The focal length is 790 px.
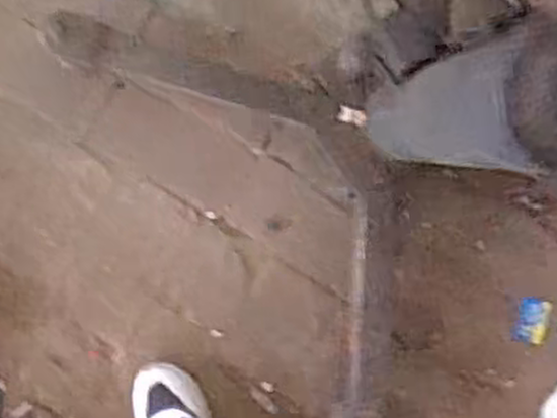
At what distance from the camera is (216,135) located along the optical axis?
1.151 meters

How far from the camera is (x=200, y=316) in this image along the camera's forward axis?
46.28 inches

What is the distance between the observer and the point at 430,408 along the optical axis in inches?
48.02

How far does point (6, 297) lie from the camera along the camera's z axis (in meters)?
1.160

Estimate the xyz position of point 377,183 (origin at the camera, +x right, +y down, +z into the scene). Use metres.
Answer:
(0.133, -0.035, 1.081)

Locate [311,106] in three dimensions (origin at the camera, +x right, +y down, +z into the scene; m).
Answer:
(0.047, -0.147, 1.133)

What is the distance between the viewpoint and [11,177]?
1145 mm

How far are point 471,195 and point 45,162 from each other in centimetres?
63.0

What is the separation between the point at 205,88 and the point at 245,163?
4.88 inches

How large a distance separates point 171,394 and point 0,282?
0.998 feet

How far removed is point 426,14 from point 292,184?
302 mm

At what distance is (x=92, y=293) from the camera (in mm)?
1171

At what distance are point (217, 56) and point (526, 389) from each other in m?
0.667

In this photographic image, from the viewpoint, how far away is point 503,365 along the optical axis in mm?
1202

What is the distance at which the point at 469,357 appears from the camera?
121.5cm

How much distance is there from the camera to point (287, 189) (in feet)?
3.805

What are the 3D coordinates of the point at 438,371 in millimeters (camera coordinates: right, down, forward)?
(242, 248, 1222)

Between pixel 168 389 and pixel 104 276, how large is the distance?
0.192 meters
